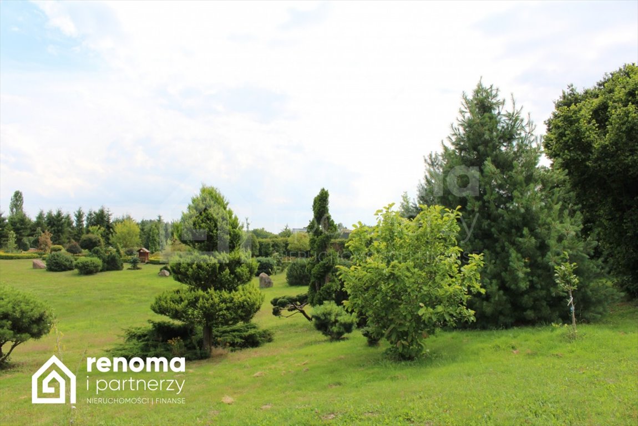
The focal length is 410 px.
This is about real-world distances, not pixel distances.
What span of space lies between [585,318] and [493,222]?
334cm

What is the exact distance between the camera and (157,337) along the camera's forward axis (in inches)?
435

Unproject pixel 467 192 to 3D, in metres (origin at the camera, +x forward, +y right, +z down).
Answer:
(10.98, 4.02, -0.55)

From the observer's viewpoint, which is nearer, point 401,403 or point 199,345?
point 401,403

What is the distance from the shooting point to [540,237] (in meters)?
10.2

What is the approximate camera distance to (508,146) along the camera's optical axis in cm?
1120

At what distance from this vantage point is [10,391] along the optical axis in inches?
308

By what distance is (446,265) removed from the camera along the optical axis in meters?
7.75

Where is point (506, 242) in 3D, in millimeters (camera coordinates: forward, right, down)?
(10250, 4718, 748)

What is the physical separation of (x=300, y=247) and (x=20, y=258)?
84.7 feet

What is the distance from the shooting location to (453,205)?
36.8 feet

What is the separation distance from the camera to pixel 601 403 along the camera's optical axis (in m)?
5.21

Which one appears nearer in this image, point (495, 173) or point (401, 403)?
point (401, 403)

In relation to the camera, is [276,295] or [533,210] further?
[276,295]

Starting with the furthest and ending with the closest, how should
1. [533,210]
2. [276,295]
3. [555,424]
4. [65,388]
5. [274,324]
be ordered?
[276,295], [274,324], [533,210], [65,388], [555,424]

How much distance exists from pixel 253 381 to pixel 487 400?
4.34 meters

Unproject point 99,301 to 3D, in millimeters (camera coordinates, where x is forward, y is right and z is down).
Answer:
(21500, -11596, 4677)

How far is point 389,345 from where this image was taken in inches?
387

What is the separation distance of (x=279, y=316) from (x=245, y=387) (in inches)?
312

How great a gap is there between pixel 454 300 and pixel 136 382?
21.3ft

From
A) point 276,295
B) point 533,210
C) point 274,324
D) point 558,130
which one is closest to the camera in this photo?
point 533,210

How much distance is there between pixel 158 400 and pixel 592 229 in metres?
14.3

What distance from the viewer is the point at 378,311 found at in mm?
8211
